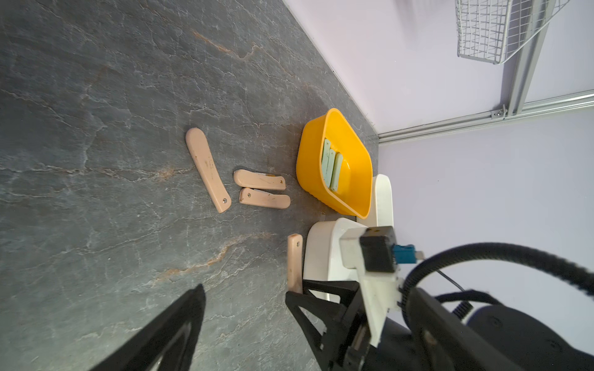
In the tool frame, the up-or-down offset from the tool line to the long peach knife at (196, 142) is 1.8 centimeters up.
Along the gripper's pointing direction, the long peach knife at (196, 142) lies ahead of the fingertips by 17.4 centimeters.
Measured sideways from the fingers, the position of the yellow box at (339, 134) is 9.1 centimeters right.
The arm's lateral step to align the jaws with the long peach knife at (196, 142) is 11.9 centimeters left.
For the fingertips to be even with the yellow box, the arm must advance 40.9 centimeters.
